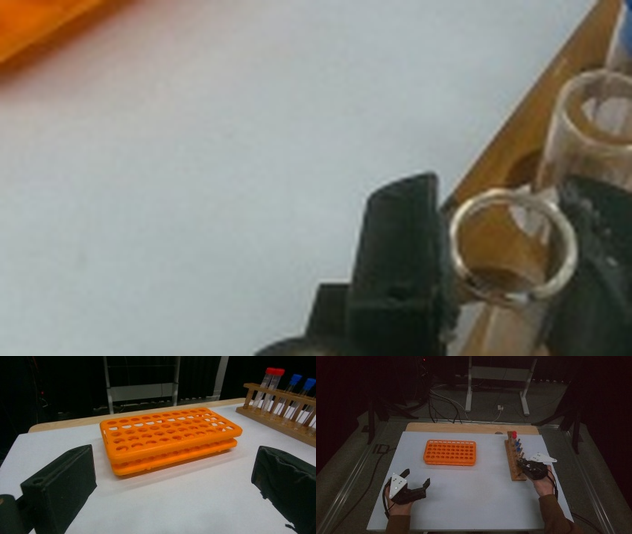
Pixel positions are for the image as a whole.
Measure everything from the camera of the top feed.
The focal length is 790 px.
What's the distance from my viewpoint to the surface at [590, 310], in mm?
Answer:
82 millimeters
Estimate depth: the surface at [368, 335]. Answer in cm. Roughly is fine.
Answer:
8 centimeters
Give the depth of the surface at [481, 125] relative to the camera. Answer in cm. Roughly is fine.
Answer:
26 centimeters
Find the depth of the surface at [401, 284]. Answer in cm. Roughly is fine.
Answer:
8 centimeters
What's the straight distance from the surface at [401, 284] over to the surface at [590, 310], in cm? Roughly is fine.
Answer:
2 centimeters
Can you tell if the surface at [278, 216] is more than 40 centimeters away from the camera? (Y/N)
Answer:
N
